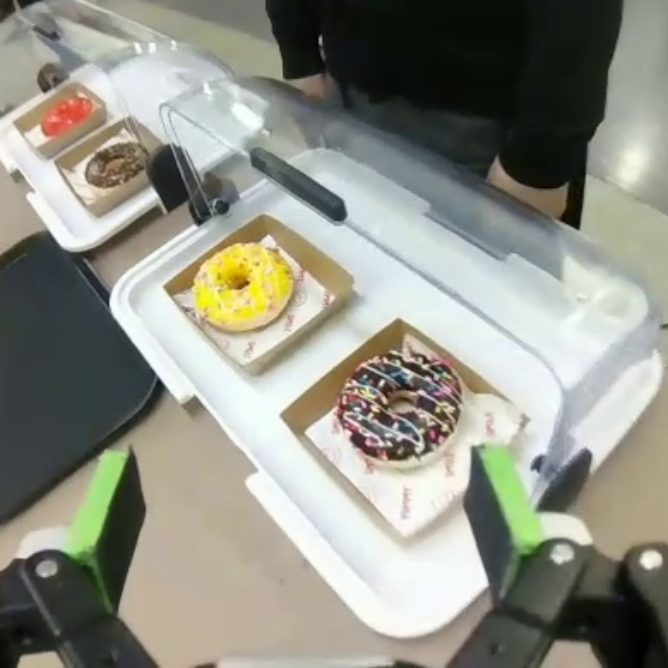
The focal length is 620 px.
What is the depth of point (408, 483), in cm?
41.8
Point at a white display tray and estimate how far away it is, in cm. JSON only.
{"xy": [410, 586], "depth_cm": 37.2}
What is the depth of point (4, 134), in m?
0.970
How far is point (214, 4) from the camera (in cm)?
288.1
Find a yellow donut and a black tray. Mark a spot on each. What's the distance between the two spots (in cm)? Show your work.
Yellow donut: at (242, 286), depth ≈ 58.0 cm
Black tray: at (26, 377), depth ≈ 65.1 cm
Difference in the image plane ≈ 26.4 cm
Depth difference = 65.1 − 58.0 = 7.1 cm
Distance = √(difference in the image plane² + depth difference²) = √(26.4² + 7.1²) = 27.3 cm
